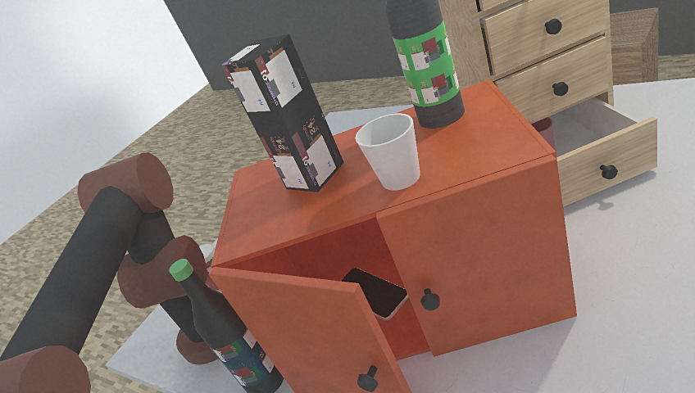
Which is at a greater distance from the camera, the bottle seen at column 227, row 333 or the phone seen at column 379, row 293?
the phone

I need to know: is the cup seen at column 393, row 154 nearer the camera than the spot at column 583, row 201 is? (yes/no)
Yes.

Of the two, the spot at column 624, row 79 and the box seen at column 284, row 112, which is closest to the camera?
The box seen at column 284, row 112.

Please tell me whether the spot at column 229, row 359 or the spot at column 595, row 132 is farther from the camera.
Looks like the spot at column 595, row 132.

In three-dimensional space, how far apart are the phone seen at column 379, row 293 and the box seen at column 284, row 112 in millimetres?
It comes to 430 mm.

